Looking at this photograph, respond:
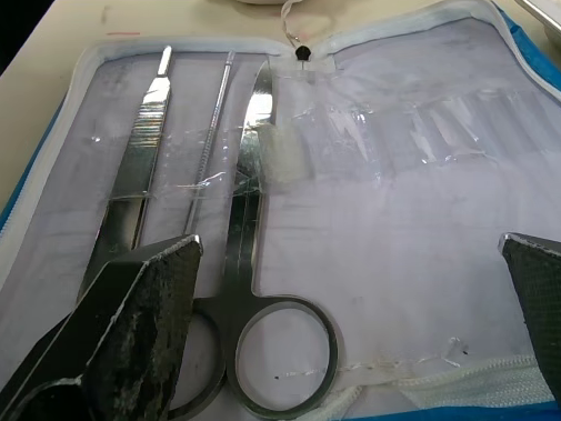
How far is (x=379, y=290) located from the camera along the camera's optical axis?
0.305ft

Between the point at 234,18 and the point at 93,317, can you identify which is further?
the point at 234,18

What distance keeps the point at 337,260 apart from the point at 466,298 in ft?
0.095

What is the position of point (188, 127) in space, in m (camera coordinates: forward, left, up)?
(0.134, 0.028, 0.025)

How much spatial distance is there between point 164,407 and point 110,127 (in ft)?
0.303

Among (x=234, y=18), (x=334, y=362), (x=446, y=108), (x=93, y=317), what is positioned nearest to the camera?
(x=93, y=317)

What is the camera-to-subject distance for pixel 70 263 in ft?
0.334

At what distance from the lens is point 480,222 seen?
3.97 inches

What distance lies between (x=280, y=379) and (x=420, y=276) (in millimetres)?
38

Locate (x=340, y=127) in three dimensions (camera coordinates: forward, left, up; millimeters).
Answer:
(130, -18, 25)

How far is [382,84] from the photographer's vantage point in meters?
0.144

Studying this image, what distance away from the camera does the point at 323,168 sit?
0.391 ft

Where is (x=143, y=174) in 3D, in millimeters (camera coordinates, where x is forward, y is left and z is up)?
(121, 37, 10)

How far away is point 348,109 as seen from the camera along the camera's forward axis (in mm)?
136

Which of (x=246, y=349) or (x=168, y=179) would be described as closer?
(x=246, y=349)

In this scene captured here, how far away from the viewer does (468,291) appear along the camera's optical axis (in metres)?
0.089

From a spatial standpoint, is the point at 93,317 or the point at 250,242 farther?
the point at 250,242

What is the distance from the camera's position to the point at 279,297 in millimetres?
94

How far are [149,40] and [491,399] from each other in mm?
164

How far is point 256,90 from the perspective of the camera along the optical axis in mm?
146

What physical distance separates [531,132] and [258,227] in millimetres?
82

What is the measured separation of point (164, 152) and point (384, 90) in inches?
2.84

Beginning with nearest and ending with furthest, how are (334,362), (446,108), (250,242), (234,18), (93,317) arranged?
(93,317)
(334,362)
(250,242)
(446,108)
(234,18)
